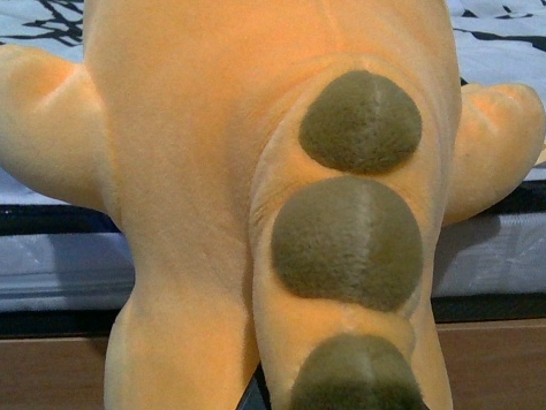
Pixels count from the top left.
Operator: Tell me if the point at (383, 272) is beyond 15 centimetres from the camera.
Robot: No.
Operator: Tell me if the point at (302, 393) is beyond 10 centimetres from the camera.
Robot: No.
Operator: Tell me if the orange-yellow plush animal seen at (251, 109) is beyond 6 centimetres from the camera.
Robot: Yes.
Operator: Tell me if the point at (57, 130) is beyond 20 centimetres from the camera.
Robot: No.
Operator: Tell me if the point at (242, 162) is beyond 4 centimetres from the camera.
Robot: Yes.
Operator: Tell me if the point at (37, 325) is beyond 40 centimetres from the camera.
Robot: No.
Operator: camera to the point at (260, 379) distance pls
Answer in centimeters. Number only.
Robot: 7.0
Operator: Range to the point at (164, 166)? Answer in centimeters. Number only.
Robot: 10.4
